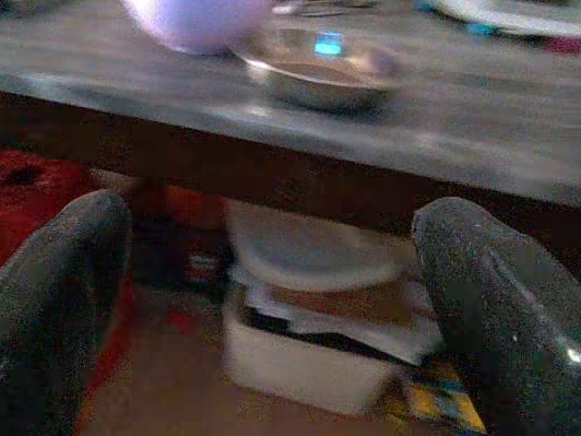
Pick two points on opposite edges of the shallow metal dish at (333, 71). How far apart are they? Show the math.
True size: about 12.1 cm
Edges: (243, 61), (397, 79)
Size in pixels = sqrt((397 - 243)^2 + (79 - 61)^2) = 155 px
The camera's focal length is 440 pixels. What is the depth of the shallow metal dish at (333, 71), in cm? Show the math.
Distance = focal length * true size / size in pixels = 440 * 12.1 / 155 = 34.3 cm
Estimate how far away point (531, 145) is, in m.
0.318
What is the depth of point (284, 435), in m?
0.800
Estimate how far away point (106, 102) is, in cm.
29.9
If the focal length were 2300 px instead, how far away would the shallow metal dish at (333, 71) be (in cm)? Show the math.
Distance = focal length * true size / size in pixels = 2300 * 12.1 / 155 = 179.5 cm
